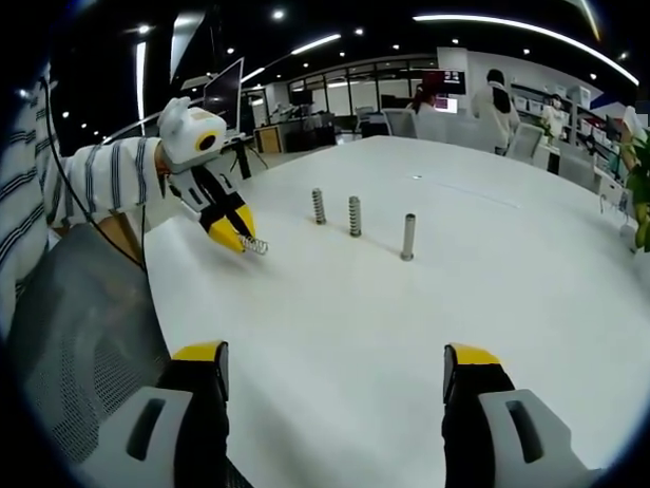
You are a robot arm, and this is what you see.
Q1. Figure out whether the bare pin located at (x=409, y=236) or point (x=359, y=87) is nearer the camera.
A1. Pretty sure it's the bare pin located at (x=409, y=236).

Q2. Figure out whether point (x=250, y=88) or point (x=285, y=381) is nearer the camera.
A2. Pretty sure it's point (x=285, y=381).

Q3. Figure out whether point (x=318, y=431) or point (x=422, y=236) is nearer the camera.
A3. Pretty sure it's point (x=318, y=431).

